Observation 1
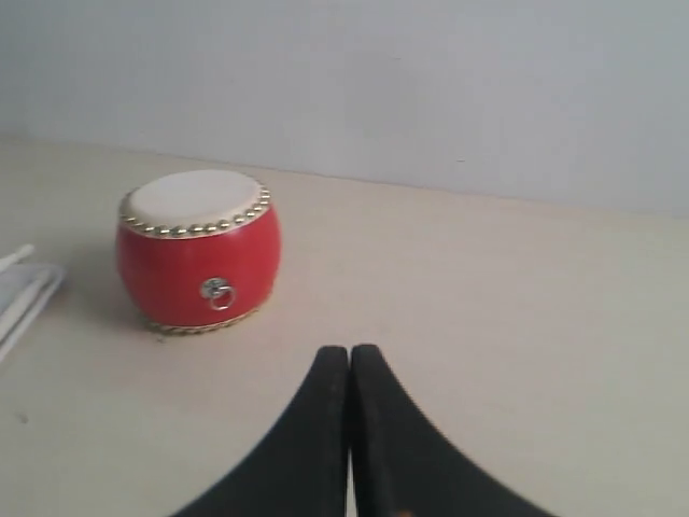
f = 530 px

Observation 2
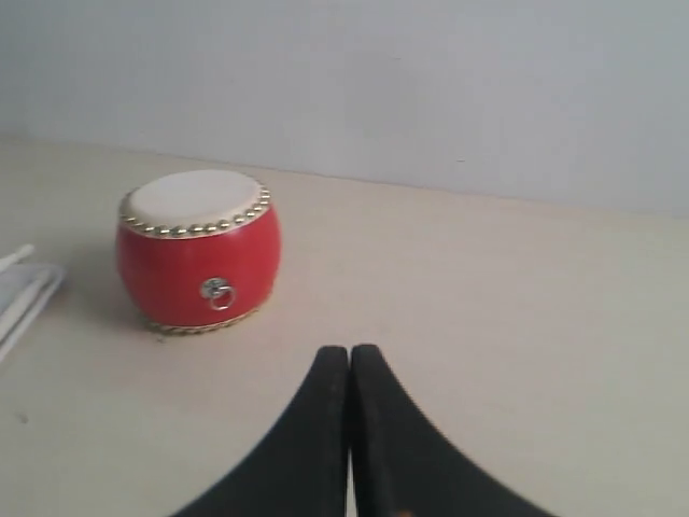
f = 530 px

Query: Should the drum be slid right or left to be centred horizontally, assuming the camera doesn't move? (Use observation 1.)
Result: Right.
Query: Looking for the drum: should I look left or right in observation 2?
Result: Left.
